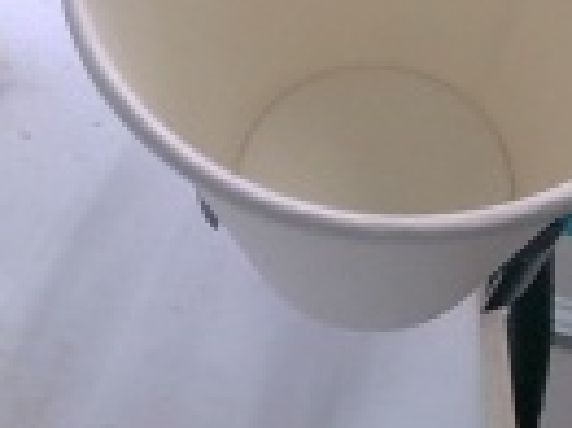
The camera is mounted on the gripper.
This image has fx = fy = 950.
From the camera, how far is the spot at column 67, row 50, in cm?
I'd estimate 46 centimetres.

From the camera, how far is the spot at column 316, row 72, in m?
Depth: 0.18 metres.

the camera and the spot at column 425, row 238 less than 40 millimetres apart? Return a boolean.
False

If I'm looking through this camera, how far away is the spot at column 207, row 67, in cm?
Around 15 centimetres.

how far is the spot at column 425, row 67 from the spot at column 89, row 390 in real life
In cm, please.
roughly 17 centimetres

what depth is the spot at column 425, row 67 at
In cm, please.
The spot at column 425, row 67 sits about 17 centimetres away.

